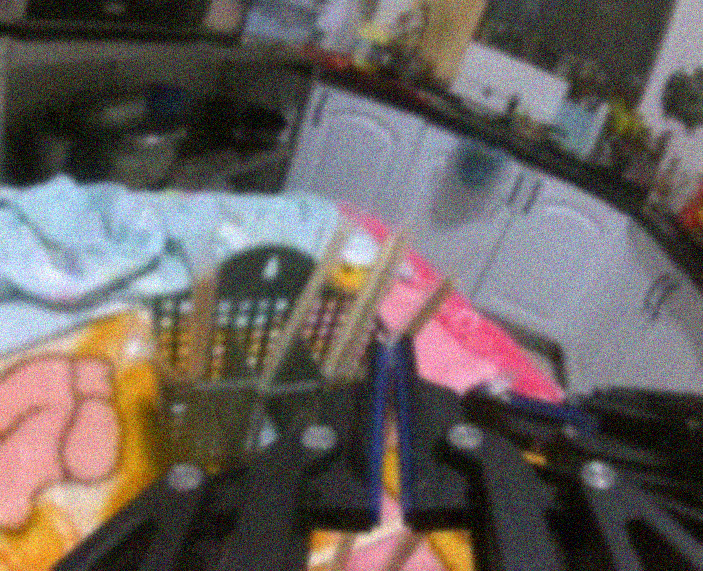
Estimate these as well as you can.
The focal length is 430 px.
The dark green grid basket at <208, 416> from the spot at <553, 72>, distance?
about 199.2 cm
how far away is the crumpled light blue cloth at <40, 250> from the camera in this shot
about 37.9 cm
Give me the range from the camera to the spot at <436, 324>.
about 57.4 cm
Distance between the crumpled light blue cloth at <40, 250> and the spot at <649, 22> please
about 234.3 cm
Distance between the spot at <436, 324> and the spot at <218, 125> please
about 109.6 cm
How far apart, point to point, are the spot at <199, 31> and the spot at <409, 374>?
about 97.6 cm
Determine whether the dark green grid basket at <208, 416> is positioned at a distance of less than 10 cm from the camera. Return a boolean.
false
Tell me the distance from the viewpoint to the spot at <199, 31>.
about 79.1 cm
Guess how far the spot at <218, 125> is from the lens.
about 130.9 cm
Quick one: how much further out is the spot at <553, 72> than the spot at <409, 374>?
about 151.3 cm
